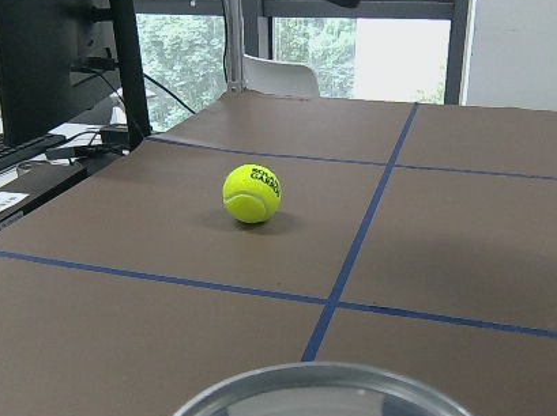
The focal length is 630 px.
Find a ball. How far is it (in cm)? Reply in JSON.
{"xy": [252, 191], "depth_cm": 71.1}
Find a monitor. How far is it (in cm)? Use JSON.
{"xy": [66, 38], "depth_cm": 100.2}
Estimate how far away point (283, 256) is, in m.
0.666
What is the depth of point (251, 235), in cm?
71.1
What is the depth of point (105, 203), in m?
0.798
